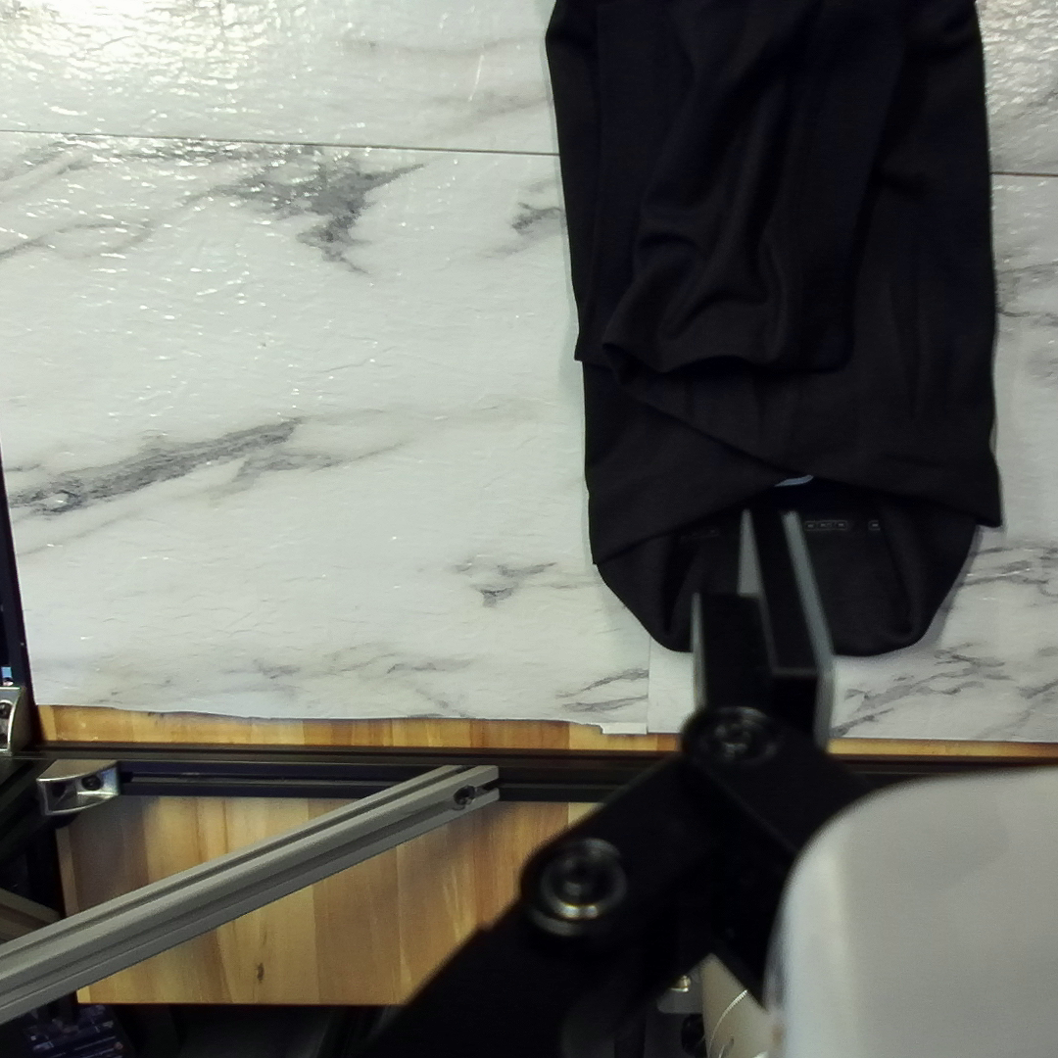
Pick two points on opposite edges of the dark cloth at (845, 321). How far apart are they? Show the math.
True span ≈ 18.6 cm
Endpoints: (579, 332), (993, 316)
Apparent span = √((993 − 579)² + (332 − 316)²) = 414 px
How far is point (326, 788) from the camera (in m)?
0.519
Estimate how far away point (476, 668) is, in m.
0.516
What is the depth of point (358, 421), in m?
0.481
